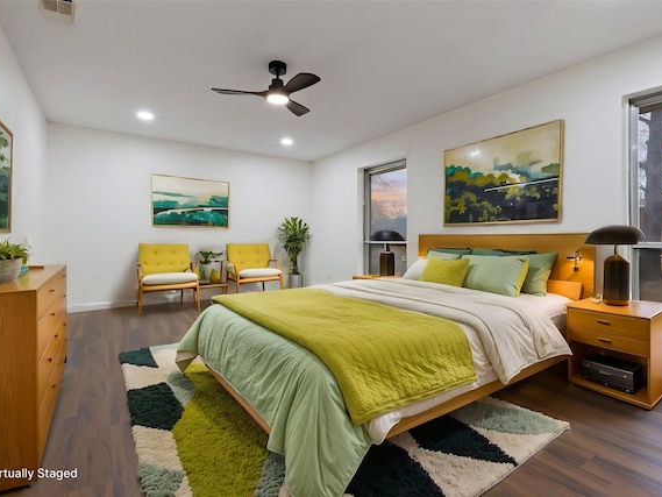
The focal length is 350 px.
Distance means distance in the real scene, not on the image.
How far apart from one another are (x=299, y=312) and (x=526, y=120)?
292 cm

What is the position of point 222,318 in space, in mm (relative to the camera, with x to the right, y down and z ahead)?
(-752, 488, 2480)

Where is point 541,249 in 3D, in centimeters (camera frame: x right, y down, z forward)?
(198, 1, 323)

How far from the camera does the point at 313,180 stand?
22.9ft

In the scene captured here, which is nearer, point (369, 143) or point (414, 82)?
point (414, 82)

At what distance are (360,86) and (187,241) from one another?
12.5 ft

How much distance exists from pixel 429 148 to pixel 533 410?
3.22 metres

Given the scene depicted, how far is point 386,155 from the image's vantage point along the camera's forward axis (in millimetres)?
5103

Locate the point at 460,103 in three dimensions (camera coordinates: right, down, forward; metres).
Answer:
(1.45, -1.63, 3.88)

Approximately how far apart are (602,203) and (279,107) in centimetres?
336

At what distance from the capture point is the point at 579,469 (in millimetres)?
1608

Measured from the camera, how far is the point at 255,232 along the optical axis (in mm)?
6460

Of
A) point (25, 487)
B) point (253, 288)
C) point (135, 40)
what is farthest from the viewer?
point (253, 288)

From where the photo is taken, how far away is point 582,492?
1466 mm

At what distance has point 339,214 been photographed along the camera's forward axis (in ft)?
20.3

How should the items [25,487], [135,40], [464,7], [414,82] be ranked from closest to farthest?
1. [25,487]
2. [464,7]
3. [135,40]
4. [414,82]

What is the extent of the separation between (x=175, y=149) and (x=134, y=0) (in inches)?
141

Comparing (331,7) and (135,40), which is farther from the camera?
(135,40)

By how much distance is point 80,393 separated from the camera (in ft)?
8.11

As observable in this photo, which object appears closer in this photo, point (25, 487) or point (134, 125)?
point (25, 487)

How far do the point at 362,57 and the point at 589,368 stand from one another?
9.75ft

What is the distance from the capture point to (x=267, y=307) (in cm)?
244

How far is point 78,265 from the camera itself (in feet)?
16.6
